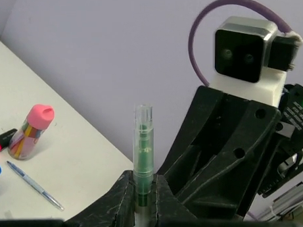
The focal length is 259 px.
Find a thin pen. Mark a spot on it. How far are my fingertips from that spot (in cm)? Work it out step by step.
Where the fingertips would meet: pixel (144, 179), depth ≈ 14.9 cm
Thin pen: pixel (35, 185), depth ≈ 50.4 cm
Ahead = object depth − fingertip depth = 50.4 − 14.9 = 35.5 cm
Right of the fingertips ≈ -22.8 cm
Down from the fingertips ≈ 5.3 cm
Distance = √(ahead² + right² + down²) = √(35.5² + (-22.8)² + 5.3²) = 42.5 cm
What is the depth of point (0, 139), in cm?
50.9
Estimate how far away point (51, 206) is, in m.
0.502
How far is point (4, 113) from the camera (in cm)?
58.9
